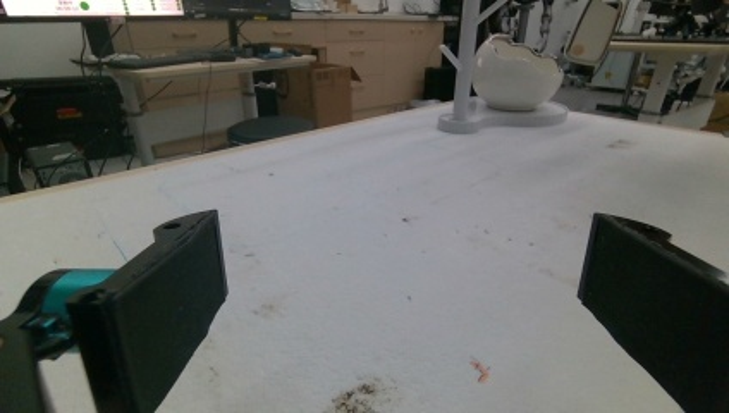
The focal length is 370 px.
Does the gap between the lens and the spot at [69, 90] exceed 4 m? no
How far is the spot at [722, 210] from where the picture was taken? approx. 0.30 m
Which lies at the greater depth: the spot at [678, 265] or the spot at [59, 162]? the spot at [59, 162]
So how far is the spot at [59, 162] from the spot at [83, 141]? approx. 1.04 m
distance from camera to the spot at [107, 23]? approx. 1.43 m
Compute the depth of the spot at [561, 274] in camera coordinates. approx. 0.22 m
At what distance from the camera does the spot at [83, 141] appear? approx. 2.18 m
